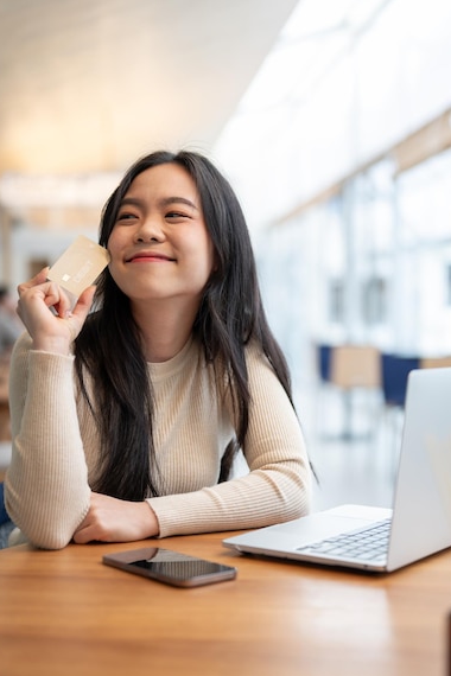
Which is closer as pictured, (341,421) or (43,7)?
(43,7)

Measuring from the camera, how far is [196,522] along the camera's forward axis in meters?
1.33

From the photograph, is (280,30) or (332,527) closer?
(332,527)

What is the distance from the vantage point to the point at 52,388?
134 cm

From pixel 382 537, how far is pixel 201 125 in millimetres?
9155

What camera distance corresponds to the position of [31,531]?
4.12ft

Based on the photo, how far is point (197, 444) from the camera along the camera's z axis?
158 centimetres

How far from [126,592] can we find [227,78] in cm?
752

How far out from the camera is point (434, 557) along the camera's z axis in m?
1.18

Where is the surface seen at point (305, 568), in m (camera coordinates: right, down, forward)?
(0.11, 0.30, 1.13)

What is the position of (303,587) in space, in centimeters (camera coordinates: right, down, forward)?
(9, 30, 103)

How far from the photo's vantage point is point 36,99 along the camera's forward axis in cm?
728

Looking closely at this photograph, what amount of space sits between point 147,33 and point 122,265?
15.8 feet

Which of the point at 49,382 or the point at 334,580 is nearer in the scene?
the point at 334,580

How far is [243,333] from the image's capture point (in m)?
1.73

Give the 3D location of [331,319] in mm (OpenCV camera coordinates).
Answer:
(1378, -238, 11105)

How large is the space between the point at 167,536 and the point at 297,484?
0.26 metres

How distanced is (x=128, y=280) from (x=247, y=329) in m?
0.30

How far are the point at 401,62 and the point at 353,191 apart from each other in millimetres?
1958

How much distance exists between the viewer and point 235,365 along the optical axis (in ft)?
5.27

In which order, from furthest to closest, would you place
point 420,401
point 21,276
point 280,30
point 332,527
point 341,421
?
point 21,276 > point 341,421 > point 280,30 > point 332,527 > point 420,401

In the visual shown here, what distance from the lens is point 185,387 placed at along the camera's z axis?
5.32 ft

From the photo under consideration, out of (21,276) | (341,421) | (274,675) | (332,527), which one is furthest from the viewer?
(21,276)
